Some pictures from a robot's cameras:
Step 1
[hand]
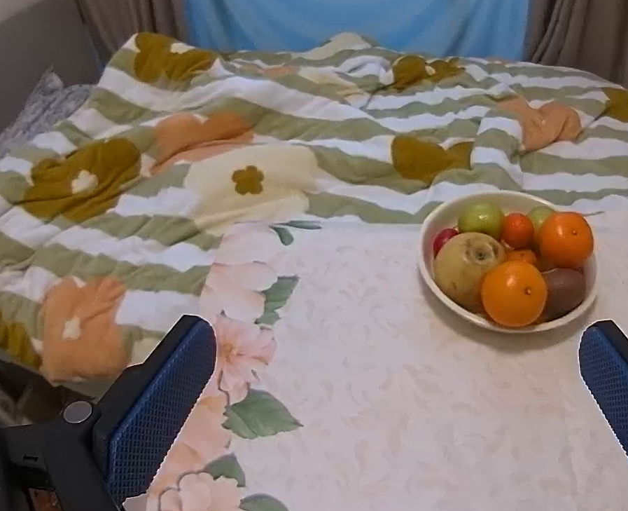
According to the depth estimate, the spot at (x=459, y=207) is 47.8 cm from the camera.
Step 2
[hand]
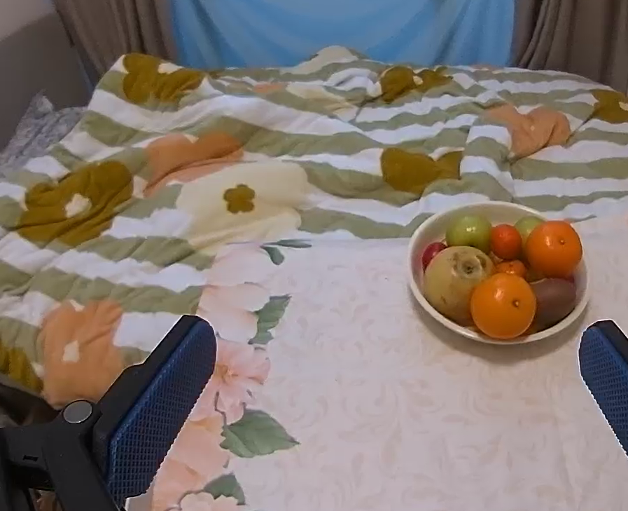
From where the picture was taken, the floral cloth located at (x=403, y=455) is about 33.4 cm away.
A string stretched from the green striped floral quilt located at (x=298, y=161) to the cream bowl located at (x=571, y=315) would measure 67.0 cm.
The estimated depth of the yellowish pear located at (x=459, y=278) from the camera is 37.9 cm.
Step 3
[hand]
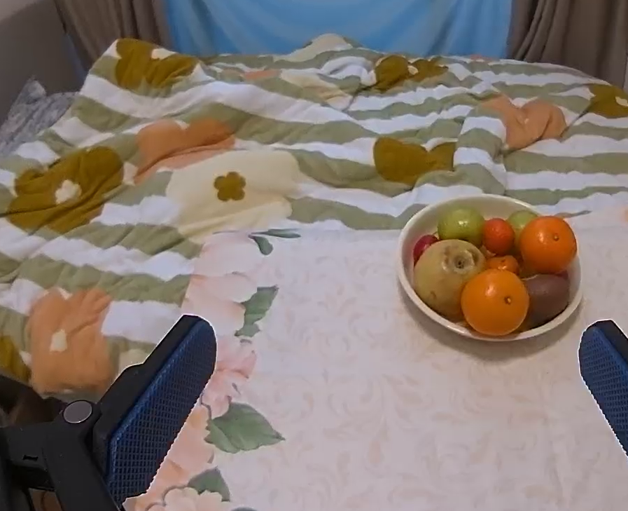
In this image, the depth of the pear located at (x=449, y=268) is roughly 37.4 cm.
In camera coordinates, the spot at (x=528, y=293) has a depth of 33.8 cm.
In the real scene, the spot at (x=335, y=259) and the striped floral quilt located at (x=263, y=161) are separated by 44.9 cm, point to point.
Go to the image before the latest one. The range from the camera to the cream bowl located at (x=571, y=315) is 35.6 cm.
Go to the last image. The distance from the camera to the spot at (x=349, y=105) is 111.7 cm.
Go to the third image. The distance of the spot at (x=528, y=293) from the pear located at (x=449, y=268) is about 7.5 cm.
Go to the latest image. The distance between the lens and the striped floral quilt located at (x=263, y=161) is 87.0 cm.
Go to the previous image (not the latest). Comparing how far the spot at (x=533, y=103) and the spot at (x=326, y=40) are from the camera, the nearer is the spot at (x=533, y=103).
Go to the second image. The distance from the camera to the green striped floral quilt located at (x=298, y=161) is 90.8 cm.
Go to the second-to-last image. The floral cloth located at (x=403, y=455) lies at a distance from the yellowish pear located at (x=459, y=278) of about 16.9 cm.
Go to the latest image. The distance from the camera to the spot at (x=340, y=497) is 31.0 cm.
